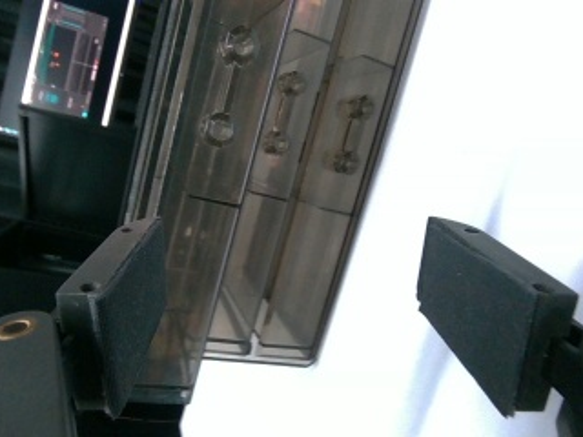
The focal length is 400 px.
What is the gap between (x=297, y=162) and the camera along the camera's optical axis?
0.180 m

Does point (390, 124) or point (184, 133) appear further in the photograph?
point (390, 124)

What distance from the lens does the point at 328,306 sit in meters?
0.204

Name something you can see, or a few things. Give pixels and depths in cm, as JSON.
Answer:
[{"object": "lit screen", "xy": [62, 55], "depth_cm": 131.4}]

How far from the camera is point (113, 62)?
1.374 m

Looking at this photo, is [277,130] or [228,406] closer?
[277,130]

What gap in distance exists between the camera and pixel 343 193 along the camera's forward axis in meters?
0.192

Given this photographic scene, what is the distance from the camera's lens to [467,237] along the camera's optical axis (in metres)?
0.088

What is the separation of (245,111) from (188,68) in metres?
0.028

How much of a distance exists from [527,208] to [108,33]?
1.569m

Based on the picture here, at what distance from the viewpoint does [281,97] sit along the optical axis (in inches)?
6.64

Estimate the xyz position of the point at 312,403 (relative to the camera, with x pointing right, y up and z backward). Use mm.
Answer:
(11, -97, -209)

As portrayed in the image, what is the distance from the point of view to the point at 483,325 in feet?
0.261

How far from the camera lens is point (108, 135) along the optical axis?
124.7 centimetres

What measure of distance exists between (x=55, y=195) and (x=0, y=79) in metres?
0.597

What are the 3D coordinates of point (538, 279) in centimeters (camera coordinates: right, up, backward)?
(4.1, -1.0, -7.0)

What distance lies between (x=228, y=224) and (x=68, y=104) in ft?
4.801
